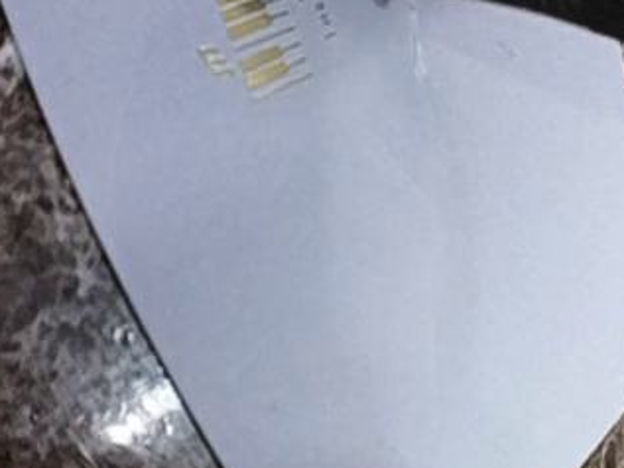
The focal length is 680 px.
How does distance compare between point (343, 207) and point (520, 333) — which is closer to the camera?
point (343, 207)

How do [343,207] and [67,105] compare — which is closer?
[67,105]

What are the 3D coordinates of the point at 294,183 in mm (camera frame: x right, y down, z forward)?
(-2, -6, 87)

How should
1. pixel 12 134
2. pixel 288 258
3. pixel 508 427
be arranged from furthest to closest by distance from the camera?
pixel 508 427
pixel 288 258
pixel 12 134

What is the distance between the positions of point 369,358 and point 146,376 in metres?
0.03

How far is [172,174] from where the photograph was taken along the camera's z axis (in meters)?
0.08

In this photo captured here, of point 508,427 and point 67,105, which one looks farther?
point 508,427

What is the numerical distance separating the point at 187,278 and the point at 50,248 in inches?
0.67

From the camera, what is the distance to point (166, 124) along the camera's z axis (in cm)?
7.6

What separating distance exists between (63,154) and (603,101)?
106 mm

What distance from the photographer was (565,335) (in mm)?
123

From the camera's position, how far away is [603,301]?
131mm

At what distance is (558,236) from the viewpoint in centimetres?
12.0

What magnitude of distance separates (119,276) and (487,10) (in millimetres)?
74

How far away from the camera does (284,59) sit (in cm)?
8.5

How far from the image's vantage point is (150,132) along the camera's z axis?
7.5 centimetres

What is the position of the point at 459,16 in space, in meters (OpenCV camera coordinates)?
(0.023, -0.035, 0.103)

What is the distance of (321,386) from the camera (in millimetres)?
90

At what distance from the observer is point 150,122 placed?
0.247 feet

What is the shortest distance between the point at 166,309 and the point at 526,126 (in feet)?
0.23

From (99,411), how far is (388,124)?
55 millimetres

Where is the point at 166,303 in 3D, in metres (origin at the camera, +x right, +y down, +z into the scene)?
(-0.017, 0.008, 0.078)

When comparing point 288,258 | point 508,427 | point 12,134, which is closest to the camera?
point 12,134
